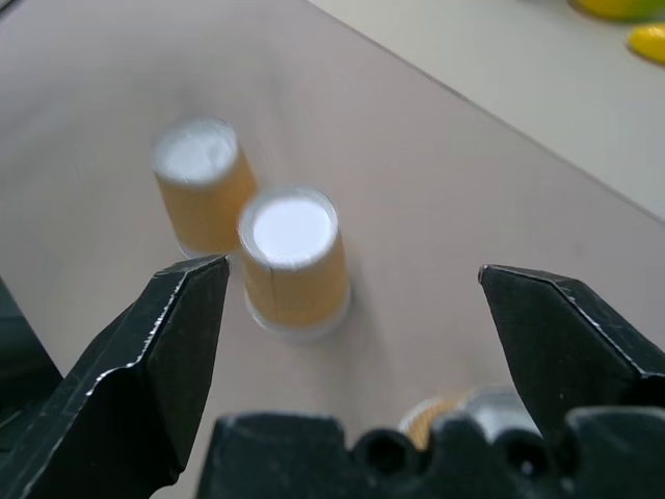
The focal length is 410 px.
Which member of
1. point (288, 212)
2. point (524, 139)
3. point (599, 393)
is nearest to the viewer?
point (599, 393)

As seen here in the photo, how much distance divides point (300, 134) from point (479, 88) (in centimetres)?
17.6

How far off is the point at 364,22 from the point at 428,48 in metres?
0.078

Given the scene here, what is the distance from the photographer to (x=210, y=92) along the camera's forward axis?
0.373 meters

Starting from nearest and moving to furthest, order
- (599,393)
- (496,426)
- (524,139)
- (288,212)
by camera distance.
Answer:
1. (599,393)
2. (496,426)
3. (288,212)
4. (524,139)

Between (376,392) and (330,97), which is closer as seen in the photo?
(376,392)

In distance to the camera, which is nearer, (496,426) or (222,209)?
(496,426)

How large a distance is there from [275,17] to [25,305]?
0.363 metres

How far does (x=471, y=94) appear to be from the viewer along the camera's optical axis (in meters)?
0.378

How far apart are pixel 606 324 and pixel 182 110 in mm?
363

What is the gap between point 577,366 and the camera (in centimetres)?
6.9

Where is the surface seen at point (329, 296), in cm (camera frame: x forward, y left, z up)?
(24.3, -0.2, -2.9)

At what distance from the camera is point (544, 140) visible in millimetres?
348

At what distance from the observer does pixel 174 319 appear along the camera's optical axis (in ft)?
0.219

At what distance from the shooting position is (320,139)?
346 mm

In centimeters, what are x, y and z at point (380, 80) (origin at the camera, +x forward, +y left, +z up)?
(38.8, -5.1, 15.7)

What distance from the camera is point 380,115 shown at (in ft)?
1.190

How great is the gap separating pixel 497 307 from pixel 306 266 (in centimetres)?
11.7

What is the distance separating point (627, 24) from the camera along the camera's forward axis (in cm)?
43.9

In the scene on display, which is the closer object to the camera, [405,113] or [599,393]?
[599,393]

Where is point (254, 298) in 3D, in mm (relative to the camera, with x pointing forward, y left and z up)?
(248, 44, -31)

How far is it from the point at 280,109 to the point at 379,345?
0.737 feet

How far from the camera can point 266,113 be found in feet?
1.182
